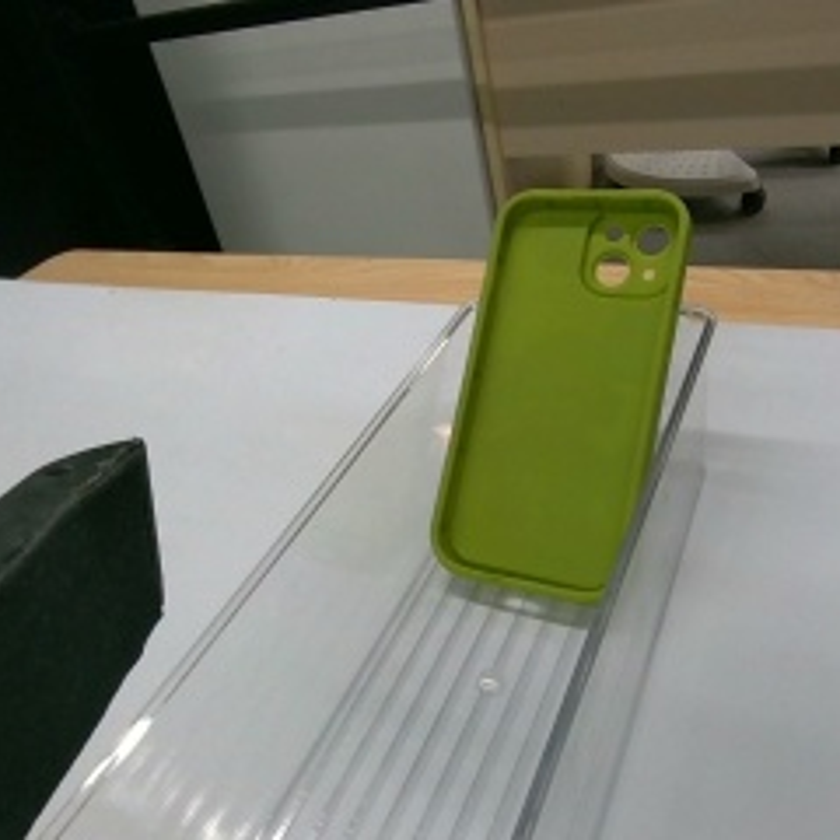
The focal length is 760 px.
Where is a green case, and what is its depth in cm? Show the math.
Location: (582, 288)
Edges: (521, 585), (605, 192)
Span in pixels = sqrt((605 - 521)**2 + (585 - 192)**2) = 402 px
Real span ~ 15.3 cm
Distance = focal length * real span / span in pixels = 760 * 15.3 / 402 = 28.9 cm
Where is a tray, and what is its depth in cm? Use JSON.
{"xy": [397, 701], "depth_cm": 25.5}
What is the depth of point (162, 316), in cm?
54.0
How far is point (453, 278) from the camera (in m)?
0.542
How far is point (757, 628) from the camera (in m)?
0.250
